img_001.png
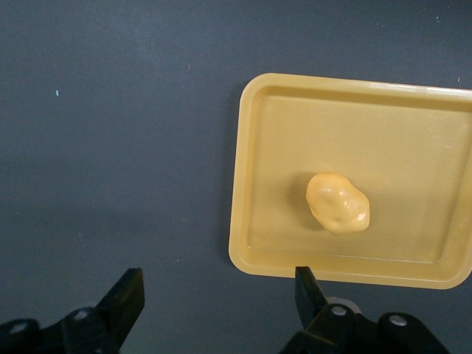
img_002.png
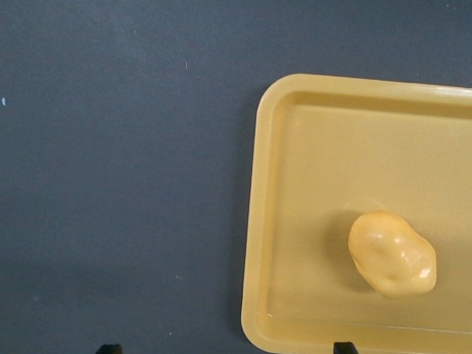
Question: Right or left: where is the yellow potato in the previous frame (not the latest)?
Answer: right

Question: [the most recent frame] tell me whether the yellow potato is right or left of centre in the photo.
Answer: right

